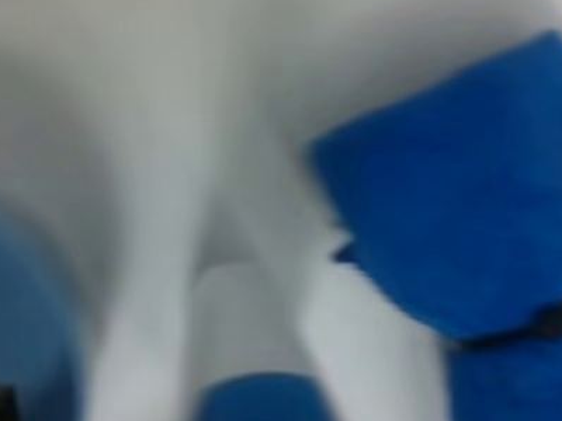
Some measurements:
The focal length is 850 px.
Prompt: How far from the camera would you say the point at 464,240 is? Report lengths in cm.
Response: I'd estimate 22.3cm.

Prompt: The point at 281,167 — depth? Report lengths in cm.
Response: 26.3cm.

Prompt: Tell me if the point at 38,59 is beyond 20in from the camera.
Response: nope

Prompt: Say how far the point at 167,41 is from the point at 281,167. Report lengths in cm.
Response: They're about 5.0cm apart.

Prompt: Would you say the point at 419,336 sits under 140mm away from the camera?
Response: nope

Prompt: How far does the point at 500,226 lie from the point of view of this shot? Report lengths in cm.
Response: Depth: 22.2cm.

